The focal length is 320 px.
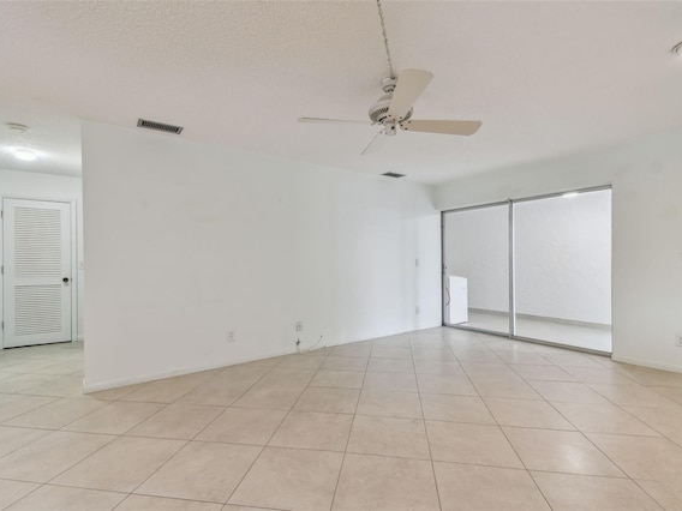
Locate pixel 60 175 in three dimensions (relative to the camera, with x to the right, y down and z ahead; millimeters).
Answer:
(-4312, -1229, 4947)

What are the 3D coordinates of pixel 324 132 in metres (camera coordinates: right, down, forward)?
(-0.17, -1.27, 3.34)

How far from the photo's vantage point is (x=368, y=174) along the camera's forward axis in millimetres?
4999

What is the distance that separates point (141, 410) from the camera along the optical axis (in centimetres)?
265

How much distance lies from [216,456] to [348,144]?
3138mm

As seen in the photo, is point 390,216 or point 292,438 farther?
point 390,216

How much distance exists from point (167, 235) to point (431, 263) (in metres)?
4.20

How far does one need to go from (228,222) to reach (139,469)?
2.51m

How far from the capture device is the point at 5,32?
184cm

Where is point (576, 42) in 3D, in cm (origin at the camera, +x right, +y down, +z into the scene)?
(142, -128, 196)

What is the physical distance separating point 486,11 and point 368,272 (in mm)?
3648

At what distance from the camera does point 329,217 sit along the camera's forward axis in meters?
4.61

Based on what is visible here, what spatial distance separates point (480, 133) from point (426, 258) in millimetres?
2665

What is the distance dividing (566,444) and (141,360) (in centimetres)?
368

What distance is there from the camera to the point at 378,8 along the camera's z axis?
65.6 inches

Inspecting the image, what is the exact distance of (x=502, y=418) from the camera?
8.23ft

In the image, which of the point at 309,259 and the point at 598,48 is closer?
the point at 598,48

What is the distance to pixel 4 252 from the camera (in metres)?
4.60

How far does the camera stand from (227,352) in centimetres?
377

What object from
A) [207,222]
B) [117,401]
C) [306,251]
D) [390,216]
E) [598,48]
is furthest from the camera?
[390,216]

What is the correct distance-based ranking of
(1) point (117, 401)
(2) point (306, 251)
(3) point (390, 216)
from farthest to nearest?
1. (3) point (390, 216)
2. (2) point (306, 251)
3. (1) point (117, 401)

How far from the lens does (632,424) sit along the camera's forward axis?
2394 millimetres
